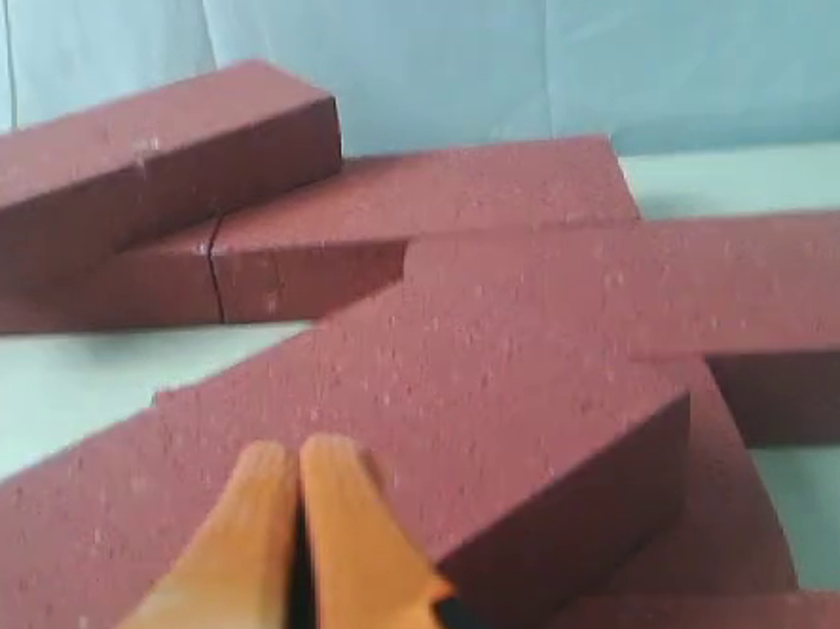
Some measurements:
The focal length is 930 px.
The approach depth from the fingertips to the brick near (38,201) is about 0.387 m.
Centering the tool tip on the brick near (38,201) calls for a sideways translation of 0.141 m to the left.
